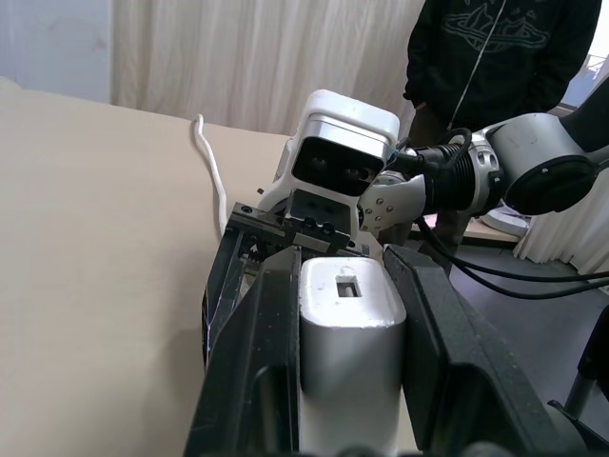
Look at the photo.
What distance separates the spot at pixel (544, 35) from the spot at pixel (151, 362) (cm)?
approximately 127.6 cm
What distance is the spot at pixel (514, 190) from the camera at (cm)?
approximately 28.6 cm
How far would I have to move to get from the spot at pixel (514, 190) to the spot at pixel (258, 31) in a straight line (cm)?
approximately 145.7 cm
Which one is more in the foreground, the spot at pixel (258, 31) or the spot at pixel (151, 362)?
the spot at pixel (151, 362)
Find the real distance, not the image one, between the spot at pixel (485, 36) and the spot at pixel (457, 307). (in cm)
approximately 125.1 cm
